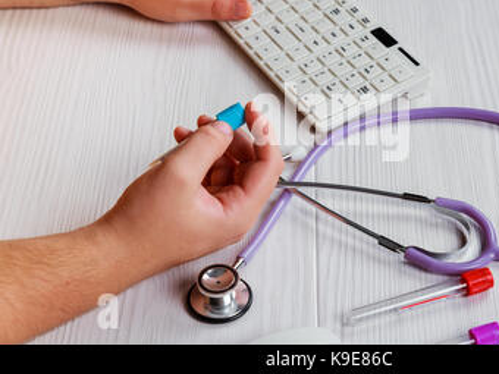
[request] Hey, how wide's the stethoscope chest piece @ (219, 295)?
[reply] Roughly 1.7 inches.
[request] Need depth of the test tube with red cap @ (427, 297) from the camera.
[reply] Roughly 32.2 inches.
[request] I want to know how far the stethoscope chest piece @ (219, 295) is from the camera.
[reply] Roughly 31.6 inches.
[request] Looking at this photo, what's the depth of the purple stethoscope @ (238, 294)?
[reply] Roughly 32.4 inches.
[request] how long is the thing, the test tube with red cap @ (427, 297)
[reply] Roughly 4.2 inches.
